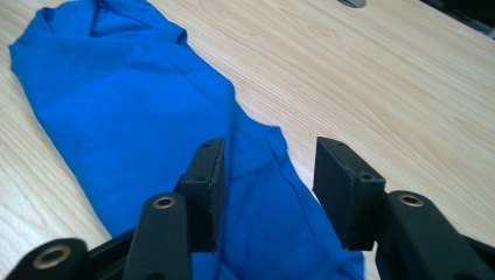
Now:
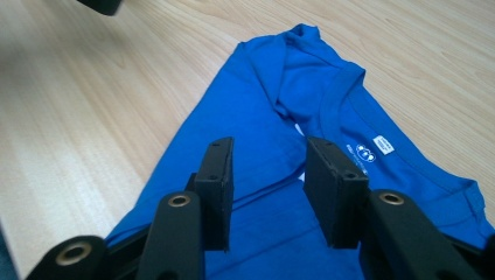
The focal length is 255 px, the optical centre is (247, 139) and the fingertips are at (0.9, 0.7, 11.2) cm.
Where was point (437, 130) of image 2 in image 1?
[265, 83]
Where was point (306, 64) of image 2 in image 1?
[122, 28]
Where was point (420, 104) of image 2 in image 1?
[253, 60]
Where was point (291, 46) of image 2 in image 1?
[104, 9]
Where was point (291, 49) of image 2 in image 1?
[104, 13]
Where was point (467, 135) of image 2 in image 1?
[293, 85]
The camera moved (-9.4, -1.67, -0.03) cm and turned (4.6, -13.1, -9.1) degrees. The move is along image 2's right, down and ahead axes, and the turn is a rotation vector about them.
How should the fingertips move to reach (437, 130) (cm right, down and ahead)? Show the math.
In image 1: (265, 83)
Lens distortion: small
Without the rotation = (265, 83) rotated by (-4.6, 13.1, 9.1) degrees = (332, 110)
Shift in x = 332 - 437 = -105 px
Pixels from centre = 332 - 247 = 85 px
Depth = (focal length * move right - pixels from centre * move ahead) / shift = (255 * (-9.4) - 85 * (-0.03)) / (-105) = (-2397 - (-2.55)) / (-105) = -2394.45 / (-105) = 22.8 cm
Right of the camera ~ 17.2 cm
Down from the camera ~ -0.9 cm
Offset = (right, down, depth) - fingertips = (17.2, -0.9, 22.8) - (0.9, 0.7, 11.2) = (16.3, -1.6, 11.6) cm
Would the fingertips close on that exact spot? no
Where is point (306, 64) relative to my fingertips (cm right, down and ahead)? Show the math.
In image 1: (122, 28)
Lens distortion: small
Without the rotation = (122, 28) rotated by (-4.6, 13.1, 9.1) degrees = (206, 46)
Shift in x = 206 - 306 = -100 px
Pixels from centre = 206 - 247 = -41 px
Depth = (focal length * move right - pixels from centre * move ahead) / shift = (255 * (-9.4) - (-41) * (-0.03)) / (-100) = (-2397 - 1.23) / (-100) = -2398.23 / (-100) = 24.0 cm
Right of the camera = (x - centre x) * depth / focal length = (306 - 247) * 24.0 / 255 = 5.6 cm
Down from the camera = (y - centre y) * depth / focal length = (64 - 139) * 24.0 / 255 = -7.1 cm
Offset = (right, down, depth) - fingertips = (5.6, -7.1, 24.0) - (0.9, 0.7, 11.2) = (4.7, -7.8, 12.8) cm
Would the fingertips close on that exact spot? no
